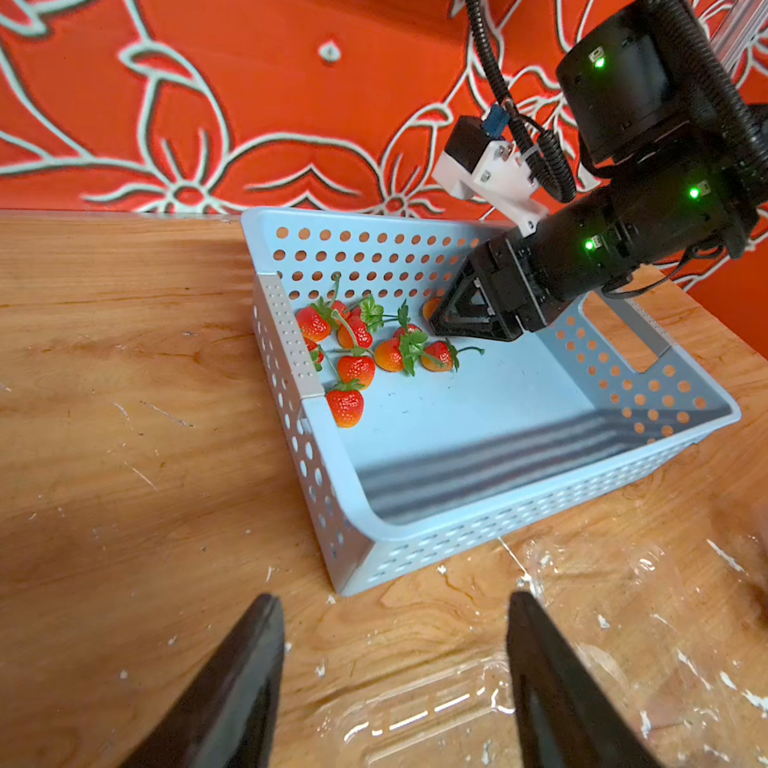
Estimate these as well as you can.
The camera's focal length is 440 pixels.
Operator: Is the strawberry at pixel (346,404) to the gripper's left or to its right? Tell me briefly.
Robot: Left!
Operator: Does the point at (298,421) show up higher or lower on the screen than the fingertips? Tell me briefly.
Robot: The point at (298,421) is higher in the picture.
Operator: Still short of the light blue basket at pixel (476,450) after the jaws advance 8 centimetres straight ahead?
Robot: Yes
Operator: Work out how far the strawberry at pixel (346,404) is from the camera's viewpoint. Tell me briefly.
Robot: It's roughly 27.9 centimetres from the lens.
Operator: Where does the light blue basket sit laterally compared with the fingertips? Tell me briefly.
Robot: Should be 5.9 centimetres to the right.
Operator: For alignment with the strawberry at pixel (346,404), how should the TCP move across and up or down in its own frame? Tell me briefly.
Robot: You'd move 2.9 centimetres to the left and 5.8 centimetres down.
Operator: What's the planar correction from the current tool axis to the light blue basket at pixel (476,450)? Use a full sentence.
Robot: Move the gripper 5.9 centimetres to the right and 9.9 centimetres down.
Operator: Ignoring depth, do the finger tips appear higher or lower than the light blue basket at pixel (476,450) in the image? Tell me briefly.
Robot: In the image, the finger tips appear lower than the light blue basket at pixel (476,450).
